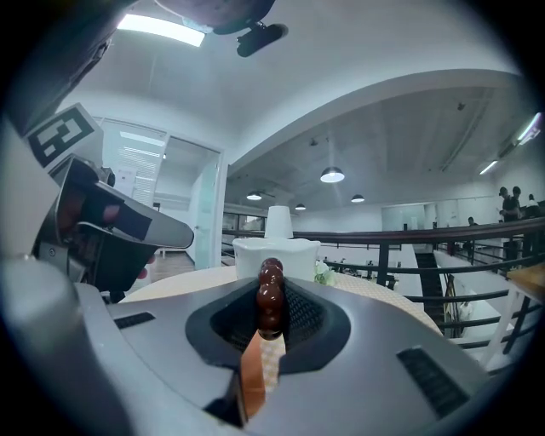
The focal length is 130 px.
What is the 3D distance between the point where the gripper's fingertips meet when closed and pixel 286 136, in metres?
1.629

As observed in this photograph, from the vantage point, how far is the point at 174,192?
337.5cm

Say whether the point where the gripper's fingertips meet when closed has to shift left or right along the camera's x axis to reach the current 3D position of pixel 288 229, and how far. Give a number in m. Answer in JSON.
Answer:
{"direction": "right", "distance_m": 0.082}

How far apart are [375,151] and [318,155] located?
5.171 ft

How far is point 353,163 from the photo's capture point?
10.799 feet

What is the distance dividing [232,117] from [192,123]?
792 mm

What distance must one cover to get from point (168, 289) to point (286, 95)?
2.125m

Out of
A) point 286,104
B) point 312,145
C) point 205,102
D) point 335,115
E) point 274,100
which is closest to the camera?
point 335,115

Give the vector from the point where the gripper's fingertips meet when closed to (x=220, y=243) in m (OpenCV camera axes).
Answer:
(-0.798, 0.402, 1.755)

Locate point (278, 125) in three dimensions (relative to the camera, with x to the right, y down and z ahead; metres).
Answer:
(0.063, -1.031, 1.314)

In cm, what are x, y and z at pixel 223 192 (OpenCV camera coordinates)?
(-79.7, -34.4, 195.8)

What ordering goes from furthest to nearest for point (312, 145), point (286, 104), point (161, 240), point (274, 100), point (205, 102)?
point (312, 145) > point (205, 102) > point (274, 100) > point (286, 104) > point (161, 240)

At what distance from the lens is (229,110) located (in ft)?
6.308

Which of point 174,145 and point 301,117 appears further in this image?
point 174,145

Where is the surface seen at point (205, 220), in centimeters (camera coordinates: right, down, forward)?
(-115.3, 11.2, 203.3)

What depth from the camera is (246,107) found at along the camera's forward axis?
1.861m

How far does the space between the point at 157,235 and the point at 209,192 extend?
221.8 centimetres

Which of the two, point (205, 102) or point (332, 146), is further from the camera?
point (332, 146)

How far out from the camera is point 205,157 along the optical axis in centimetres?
205.2

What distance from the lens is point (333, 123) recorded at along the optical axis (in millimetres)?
2177

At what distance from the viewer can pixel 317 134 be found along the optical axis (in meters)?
2.526

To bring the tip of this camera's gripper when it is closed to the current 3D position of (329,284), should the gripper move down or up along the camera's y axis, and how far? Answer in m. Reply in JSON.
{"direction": "down", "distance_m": 0.249}

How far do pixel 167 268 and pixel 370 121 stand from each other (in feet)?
17.553

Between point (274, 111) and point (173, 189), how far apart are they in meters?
3.712

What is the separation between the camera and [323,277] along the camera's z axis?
0.487 meters

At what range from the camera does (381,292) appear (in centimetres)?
36.2

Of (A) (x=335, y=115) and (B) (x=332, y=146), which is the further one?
(B) (x=332, y=146)
